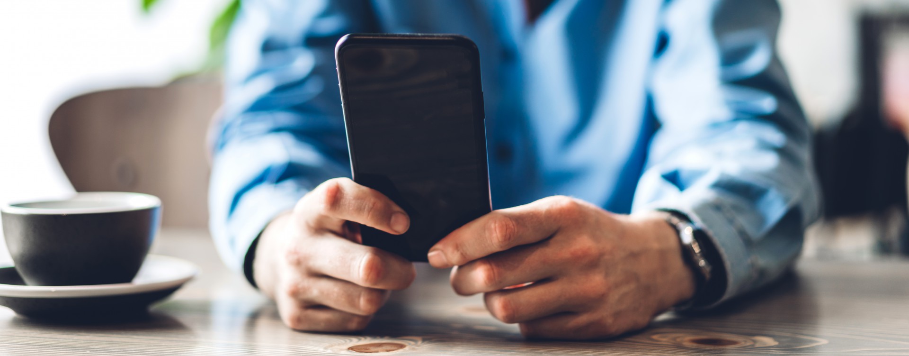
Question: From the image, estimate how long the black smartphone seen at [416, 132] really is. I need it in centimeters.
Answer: Approximately 13.3 cm.

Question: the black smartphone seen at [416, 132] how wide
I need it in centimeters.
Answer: Approximately 8.1 cm.

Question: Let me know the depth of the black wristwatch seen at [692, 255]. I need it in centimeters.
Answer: Approximately 59.6 cm.

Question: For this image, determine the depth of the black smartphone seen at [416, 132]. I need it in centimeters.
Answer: Approximately 49.8 cm.

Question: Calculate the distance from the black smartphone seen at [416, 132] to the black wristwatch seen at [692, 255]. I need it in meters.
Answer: Approximately 0.227 m.

